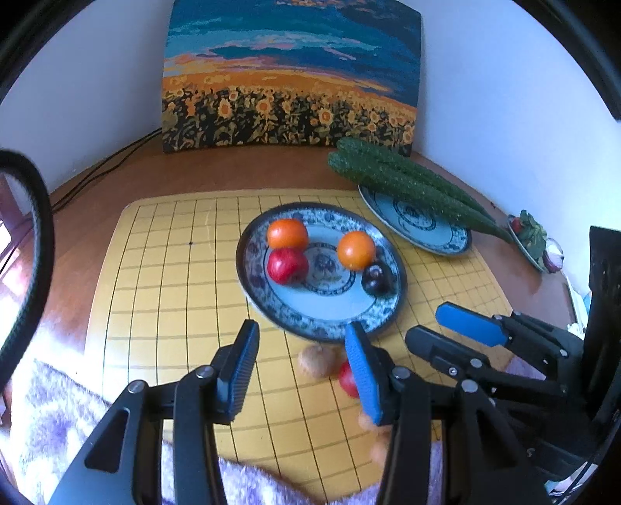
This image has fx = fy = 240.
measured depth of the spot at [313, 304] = 0.184 metres
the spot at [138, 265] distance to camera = 0.178 metres
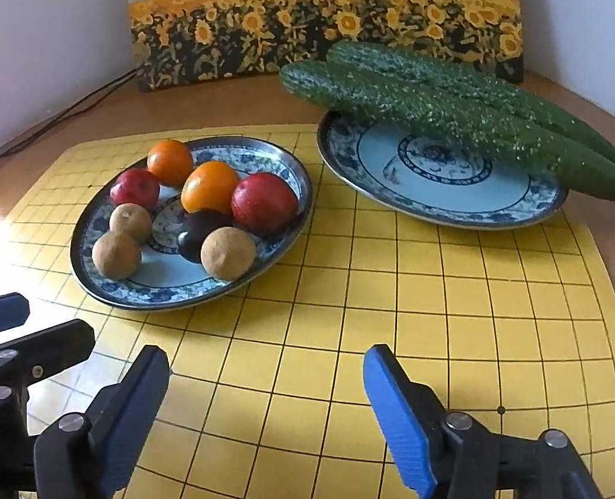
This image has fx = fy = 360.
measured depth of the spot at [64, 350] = 0.109 metres
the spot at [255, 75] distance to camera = 0.390 metres
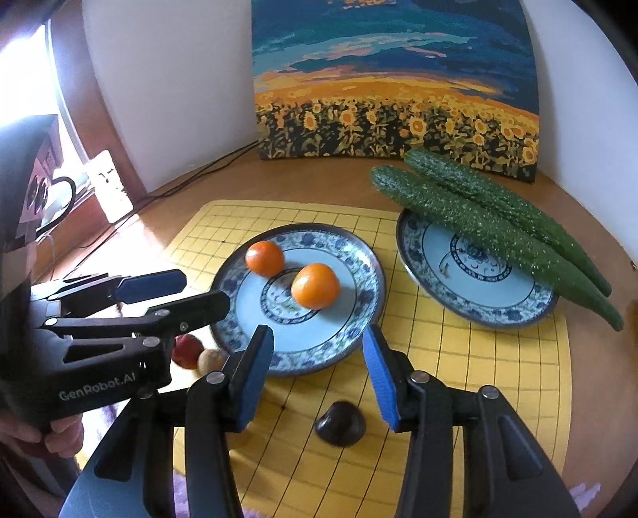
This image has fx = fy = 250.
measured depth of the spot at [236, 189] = 0.359 metres
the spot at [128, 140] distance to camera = 0.353 metres
